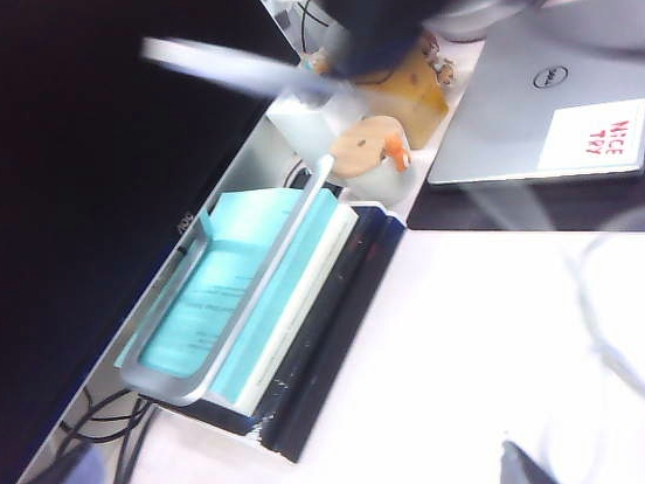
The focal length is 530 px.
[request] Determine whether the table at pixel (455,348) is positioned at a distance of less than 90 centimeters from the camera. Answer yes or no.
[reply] yes
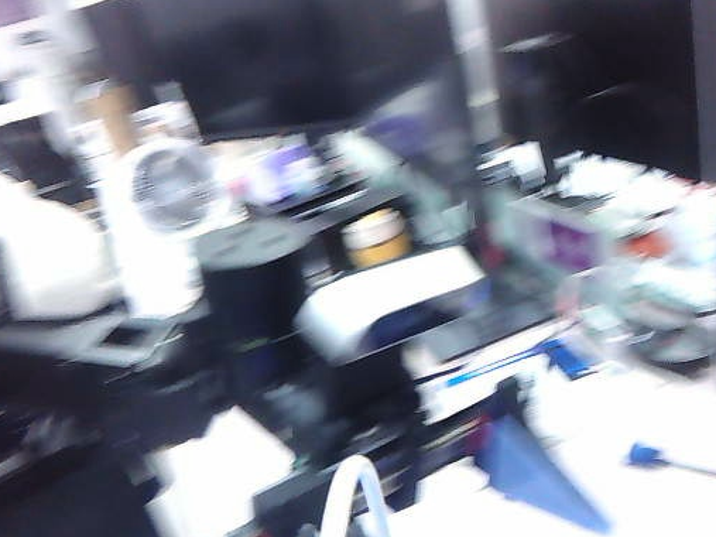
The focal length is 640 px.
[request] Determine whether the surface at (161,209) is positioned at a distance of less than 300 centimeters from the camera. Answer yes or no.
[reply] yes
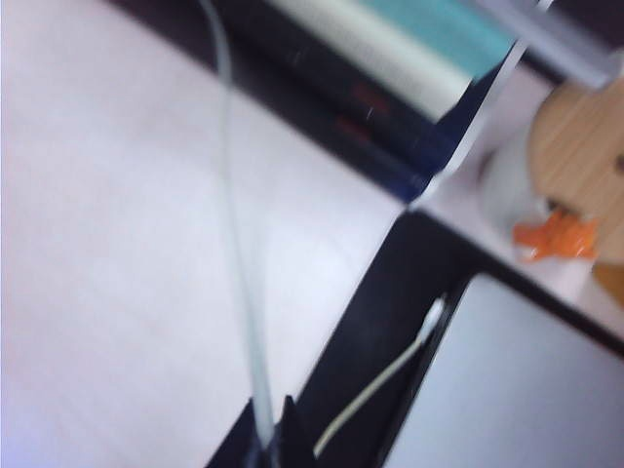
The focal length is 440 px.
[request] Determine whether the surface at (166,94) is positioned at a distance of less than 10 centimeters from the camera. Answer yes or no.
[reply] no
